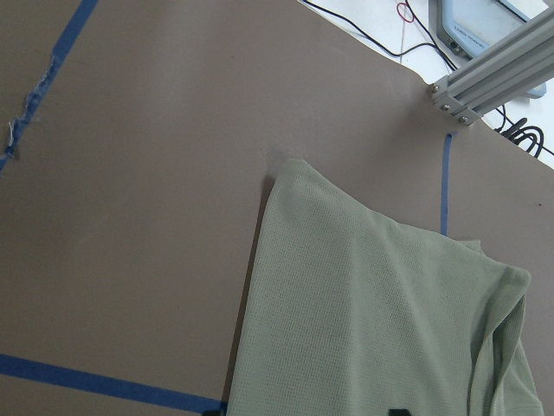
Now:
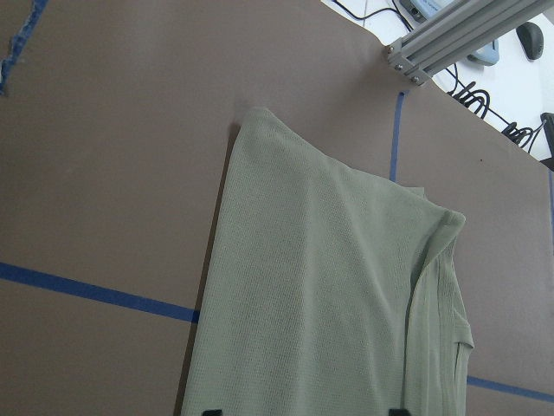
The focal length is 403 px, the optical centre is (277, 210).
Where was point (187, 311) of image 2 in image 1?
[213, 403]
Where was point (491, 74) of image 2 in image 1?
[537, 107]
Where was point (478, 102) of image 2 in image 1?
[529, 140]
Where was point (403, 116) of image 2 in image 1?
[453, 160]
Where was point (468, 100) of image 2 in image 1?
[518, 137]
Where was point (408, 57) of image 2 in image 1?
[455, 96]
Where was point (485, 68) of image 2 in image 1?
[531, 101]
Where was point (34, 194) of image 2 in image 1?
[41, 271]
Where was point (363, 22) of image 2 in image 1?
[400, 59]
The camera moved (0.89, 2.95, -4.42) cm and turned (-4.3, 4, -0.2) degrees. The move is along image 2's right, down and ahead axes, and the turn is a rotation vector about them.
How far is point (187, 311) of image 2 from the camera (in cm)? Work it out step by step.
Same point in image 1: (213, 403)
Lens distortion: small
Corrected for the turn = (213, 403) rotated by (4.3, -4, 0.2) degrees = (186, 369)
Disparity in y = 369 - 311 = 58 px
Pixels from centre = 369 - 210 = 159 px
Depth = (focal length · move down - pixels from centre · move ahead) / disparity = (403 · 2.95 - 159 · (-4.42)) / 58 = (1188.85 - (-702.78)) / 58 = 1891.63 / 58 = 32.6 cm
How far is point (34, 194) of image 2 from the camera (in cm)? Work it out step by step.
Same point in image 1: (41, 271)
Lens distortion: small
Corrected for the turn = (41, 271) rotated by (4.3, -4, 0.2) degrees = (4, 241)
Disparity in y = 241 - 194 = 47 px
Pixels from centre = 241 - 210 = 31 px
Depth = (focal length · move down - pixels from centre · move ahead) / disparity = (403 · 2.95 - 31 · (-4.42)) / 47 = (1188.85 - (-137.02)) / 47 = 1325.87 / 47 = 28.2 cm
